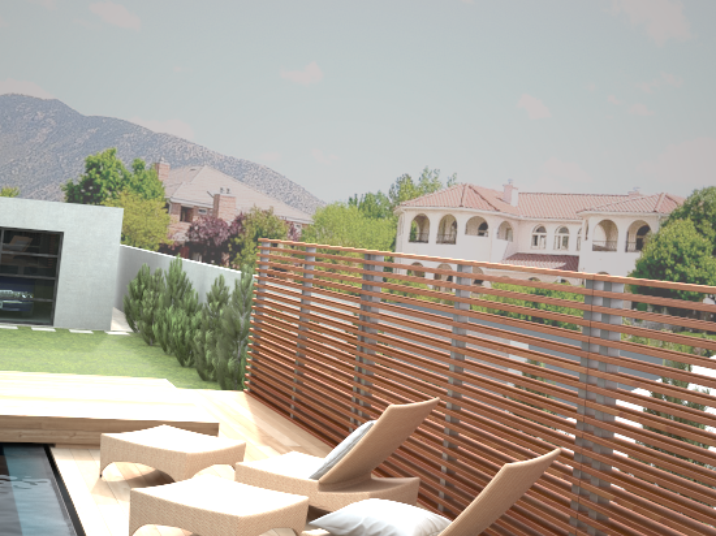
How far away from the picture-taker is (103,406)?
983 centimetres

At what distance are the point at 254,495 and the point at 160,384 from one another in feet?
15.5

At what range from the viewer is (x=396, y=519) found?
237 inches

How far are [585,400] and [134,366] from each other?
1451 cm

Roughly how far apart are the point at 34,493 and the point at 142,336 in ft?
53.2

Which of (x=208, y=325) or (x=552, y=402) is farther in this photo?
(x=208, y=325)

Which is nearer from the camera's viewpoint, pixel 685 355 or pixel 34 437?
pixel 685 355

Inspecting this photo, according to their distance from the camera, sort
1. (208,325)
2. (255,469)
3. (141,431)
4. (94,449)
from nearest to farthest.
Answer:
(255,469)
(141,431)
(94,449)
(208,325)

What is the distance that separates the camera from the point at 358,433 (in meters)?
7.40

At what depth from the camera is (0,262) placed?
84.1 ft

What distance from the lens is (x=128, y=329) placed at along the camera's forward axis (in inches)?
1058

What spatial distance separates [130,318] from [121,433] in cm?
1733

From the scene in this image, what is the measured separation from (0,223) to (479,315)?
64.9 ft

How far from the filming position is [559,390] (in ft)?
22.2

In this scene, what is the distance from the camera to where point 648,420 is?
5.85 metres

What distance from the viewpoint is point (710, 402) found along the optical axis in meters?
5.40

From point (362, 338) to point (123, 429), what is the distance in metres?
2.11

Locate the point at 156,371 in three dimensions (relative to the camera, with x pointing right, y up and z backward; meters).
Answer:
(-3.36, -1.71, -19.55)

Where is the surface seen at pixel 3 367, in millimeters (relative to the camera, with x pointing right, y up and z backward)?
(-5545, -1537, -18239)

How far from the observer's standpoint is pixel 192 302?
20656 mm

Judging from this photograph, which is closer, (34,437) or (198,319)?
(34,437)

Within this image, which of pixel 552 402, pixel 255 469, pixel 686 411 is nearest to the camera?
pixel 686 411

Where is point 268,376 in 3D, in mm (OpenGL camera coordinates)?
(-959, -1151, -12575)
